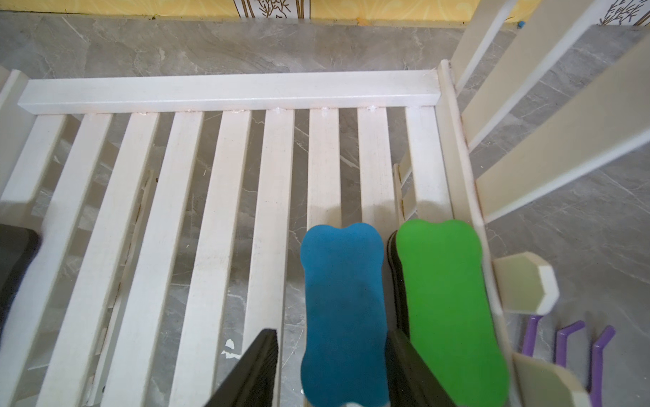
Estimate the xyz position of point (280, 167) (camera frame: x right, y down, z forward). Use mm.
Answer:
(-27, -21, 150)

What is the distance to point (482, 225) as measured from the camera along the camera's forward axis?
11.9 centimetres

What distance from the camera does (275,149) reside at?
154 mm

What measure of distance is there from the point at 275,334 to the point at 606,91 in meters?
0.13

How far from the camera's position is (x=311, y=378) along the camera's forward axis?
97 millimetres

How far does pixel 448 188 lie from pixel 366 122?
0.06 m

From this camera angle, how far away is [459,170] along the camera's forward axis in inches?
5.25

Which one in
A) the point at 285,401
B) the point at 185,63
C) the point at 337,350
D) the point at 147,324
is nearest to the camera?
the point at 337,350

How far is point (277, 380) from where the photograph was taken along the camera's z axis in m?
0.10

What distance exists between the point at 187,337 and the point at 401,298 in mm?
106

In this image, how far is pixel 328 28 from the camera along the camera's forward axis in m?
0.38

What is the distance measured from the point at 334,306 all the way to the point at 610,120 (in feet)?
0.35

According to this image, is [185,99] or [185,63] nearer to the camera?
[185,99]

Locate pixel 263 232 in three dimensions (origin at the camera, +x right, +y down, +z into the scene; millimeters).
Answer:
(-35, 15, 136)

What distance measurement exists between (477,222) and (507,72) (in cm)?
6.5

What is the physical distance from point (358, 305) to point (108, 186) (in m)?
0.16

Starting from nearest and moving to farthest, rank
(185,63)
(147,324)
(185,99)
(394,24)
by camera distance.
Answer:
(147,324) < (185,99) < (185,63) < (394,24)

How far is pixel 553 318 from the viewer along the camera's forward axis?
0.775 ft

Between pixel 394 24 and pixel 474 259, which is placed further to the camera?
pixel 394 24

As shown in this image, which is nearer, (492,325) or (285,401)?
(492,325)

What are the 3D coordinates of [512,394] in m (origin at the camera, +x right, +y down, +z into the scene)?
(0.076, 0.072, 0.095)

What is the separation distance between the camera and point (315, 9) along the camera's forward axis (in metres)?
0.40

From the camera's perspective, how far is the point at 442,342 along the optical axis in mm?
97
